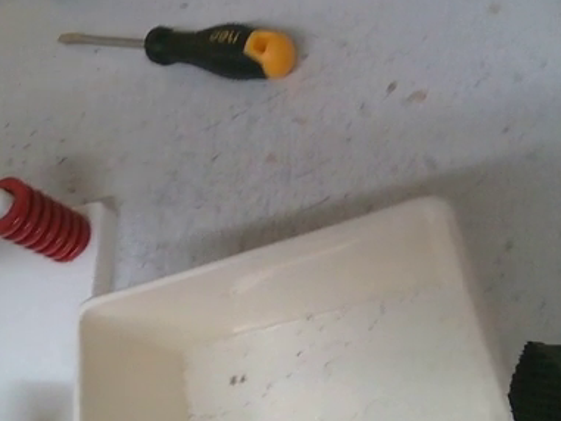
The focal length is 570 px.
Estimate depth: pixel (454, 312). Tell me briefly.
The camera is 23.7 cm from pixel (454, 312).

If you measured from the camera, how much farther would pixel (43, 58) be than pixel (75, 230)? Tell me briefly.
About 10.3 cm.

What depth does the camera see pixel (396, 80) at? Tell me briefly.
Depth: 28.5 cm.

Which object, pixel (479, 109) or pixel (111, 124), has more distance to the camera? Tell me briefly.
Pixel (111, 124), by depth.

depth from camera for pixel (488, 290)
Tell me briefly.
23.5 cm, roughly.

